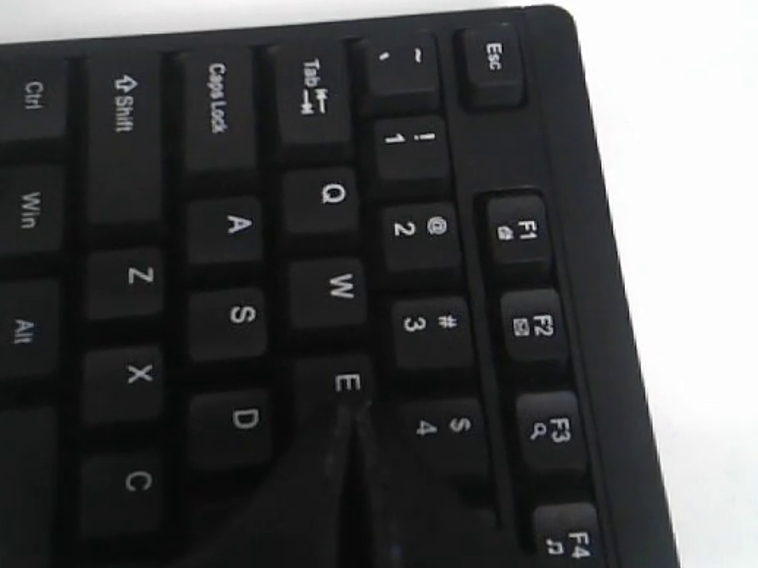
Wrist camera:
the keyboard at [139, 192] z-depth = 0.14 m
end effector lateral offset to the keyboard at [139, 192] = 0.04 m left
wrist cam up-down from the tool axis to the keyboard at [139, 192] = 0.04 m up
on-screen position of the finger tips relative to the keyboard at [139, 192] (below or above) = below
